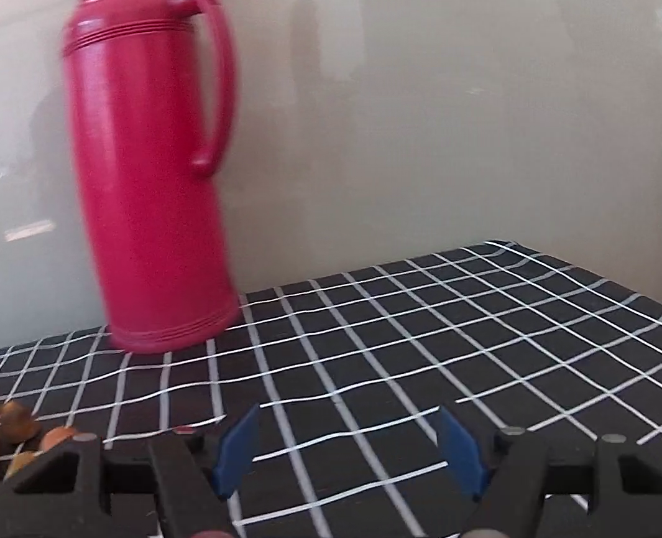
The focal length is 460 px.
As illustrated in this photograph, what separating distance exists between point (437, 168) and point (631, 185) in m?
0.385

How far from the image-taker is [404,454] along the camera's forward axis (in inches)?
9.23

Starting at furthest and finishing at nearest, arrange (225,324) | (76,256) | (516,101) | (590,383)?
(516,101) > (76,256) > (225,324) > (590,383)

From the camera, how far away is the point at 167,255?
0.374 meters

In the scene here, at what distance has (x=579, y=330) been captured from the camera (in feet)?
1.081

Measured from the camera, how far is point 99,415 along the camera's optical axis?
11.61 inches

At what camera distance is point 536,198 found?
601 millimetres

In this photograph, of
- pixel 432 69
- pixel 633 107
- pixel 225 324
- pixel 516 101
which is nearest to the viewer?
pixel 225 324

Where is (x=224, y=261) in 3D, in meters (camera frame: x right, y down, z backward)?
(-0.098, -0.007, -0.420)

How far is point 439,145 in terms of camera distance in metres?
0.543

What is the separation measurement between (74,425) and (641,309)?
1.553 feet

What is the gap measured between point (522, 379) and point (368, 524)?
15.3 centimetres

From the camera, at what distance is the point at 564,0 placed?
0.535m

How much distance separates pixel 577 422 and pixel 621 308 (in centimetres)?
17.8

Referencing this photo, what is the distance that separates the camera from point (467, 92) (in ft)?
1.757

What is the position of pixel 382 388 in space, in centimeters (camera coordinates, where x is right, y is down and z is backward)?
(3.4, 7.9, -29.9)

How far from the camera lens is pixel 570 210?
2.047ft

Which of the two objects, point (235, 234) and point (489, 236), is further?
point (489, 236)

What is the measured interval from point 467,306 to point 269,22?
0.363m

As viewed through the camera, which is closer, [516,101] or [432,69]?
[432,69]

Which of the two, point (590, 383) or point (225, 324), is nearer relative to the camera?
point (590, 383)

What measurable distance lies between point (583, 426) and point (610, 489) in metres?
0.201

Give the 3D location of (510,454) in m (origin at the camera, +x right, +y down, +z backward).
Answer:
(0.034, 0.035, -0.078)
